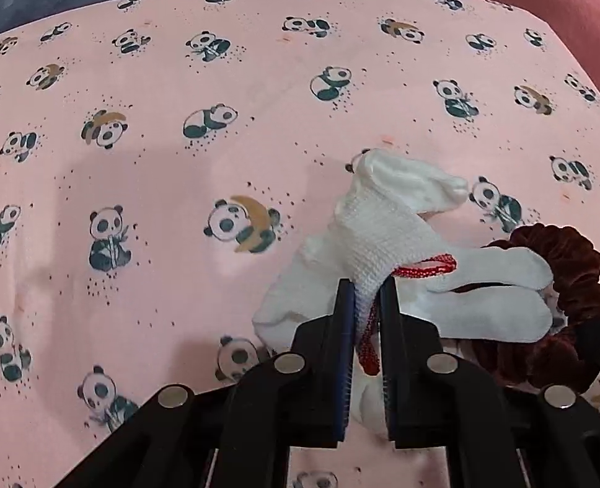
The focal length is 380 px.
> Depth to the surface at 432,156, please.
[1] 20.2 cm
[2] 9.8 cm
1
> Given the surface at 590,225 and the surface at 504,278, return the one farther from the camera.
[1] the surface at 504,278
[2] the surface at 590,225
2
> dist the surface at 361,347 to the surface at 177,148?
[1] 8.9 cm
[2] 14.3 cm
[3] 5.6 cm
2
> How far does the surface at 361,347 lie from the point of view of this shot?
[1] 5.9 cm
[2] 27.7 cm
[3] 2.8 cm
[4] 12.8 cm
4
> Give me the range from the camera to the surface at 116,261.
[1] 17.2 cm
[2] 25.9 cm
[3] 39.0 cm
1
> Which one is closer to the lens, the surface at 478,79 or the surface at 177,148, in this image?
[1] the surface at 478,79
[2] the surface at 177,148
2
